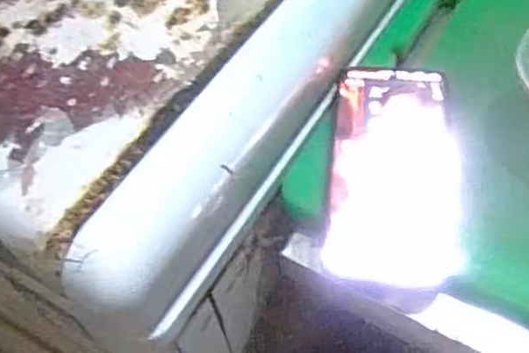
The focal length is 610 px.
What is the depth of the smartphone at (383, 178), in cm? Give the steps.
Opposite edges: (404, 69), (390, 285)
Real size across the view ≈ 14.4 cm
Apparent size = sqrt((404 - 390)^2 + (285 - 69)^2) = 216 px
Distance from the camera = focal length * real size / apparent size = 610 * 14.4 / 216 = 40.7 cm
